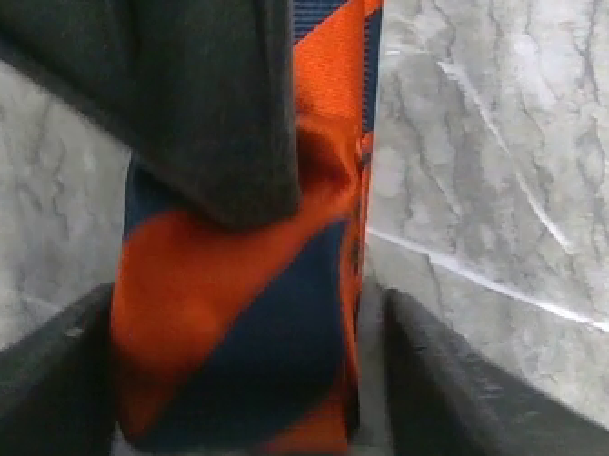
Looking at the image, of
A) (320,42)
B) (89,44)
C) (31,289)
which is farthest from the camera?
(31,289)

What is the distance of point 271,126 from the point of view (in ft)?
0.355

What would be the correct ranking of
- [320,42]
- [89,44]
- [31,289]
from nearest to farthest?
1. [89,44]
2. [320,42]
3. [31,289]

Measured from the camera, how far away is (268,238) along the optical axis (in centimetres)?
11.8

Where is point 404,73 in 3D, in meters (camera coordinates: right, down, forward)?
(0.021, -0.032, 0.163)

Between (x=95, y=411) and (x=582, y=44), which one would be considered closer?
(x=95, y=411)

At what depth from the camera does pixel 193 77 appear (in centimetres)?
10.3

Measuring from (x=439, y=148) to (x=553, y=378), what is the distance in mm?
51

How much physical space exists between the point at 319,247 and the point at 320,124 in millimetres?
18

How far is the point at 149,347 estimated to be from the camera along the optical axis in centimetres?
11.7

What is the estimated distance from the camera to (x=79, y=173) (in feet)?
0.518

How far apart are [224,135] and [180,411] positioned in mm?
43

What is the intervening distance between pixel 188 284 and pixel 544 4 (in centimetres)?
10.0

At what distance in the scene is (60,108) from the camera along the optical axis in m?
0.160

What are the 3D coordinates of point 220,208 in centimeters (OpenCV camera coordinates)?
(-1.2, -0.3, 11.6)

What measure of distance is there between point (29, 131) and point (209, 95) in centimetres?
6.9

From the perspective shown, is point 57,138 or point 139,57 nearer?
point 139,57

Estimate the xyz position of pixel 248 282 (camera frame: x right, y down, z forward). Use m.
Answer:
(-0.008, 0.008, 0.118)

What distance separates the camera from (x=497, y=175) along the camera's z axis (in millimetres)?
160

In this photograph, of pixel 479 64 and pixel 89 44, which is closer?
pixel 89 44

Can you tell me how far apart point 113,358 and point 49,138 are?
0.193 ft

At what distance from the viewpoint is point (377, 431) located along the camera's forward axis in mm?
151

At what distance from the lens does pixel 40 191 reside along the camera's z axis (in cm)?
15.7
